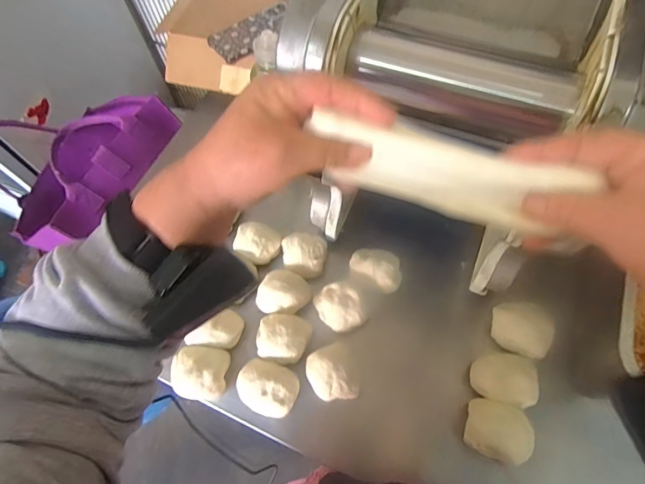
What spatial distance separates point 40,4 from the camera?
1024mm

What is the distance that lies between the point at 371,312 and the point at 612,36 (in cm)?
43.9

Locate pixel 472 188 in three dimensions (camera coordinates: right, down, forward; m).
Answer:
(0.089, -0.032, 0.240)

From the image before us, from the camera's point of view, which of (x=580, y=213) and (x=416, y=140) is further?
(x=416, y=140)

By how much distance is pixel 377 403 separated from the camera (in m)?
0.598

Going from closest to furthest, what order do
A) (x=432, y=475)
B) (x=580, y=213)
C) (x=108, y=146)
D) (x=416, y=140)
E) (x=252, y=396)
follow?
(x=580, y=213)
(x=416, y=140)
(x=252, y=396)
(x=432, y=475)
(x=108, y=146)

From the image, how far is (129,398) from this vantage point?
290 mm

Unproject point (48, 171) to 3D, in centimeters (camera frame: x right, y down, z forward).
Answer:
(-50.8, -13.1, 75.1)

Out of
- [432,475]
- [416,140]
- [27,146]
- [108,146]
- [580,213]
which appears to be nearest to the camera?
[580,213]

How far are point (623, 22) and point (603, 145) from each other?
14.7 centimetres

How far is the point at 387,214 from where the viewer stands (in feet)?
2.019

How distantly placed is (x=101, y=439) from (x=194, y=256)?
13.3 centimetres

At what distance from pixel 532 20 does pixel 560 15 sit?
22 mm

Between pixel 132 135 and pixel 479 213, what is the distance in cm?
70.9

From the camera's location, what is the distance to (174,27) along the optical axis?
755 millimetres

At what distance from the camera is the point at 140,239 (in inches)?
10.13

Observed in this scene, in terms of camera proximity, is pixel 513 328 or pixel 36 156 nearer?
pixel 513 328

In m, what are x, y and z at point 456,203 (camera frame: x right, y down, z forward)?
(0.081, -0.023, 0.246)

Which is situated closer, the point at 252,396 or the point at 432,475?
the point at 252,396

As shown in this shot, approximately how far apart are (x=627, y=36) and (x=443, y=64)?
12.7 cm

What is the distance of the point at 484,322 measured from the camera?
1.900 ft

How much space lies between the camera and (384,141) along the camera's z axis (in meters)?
0.250

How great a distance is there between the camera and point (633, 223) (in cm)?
19.5
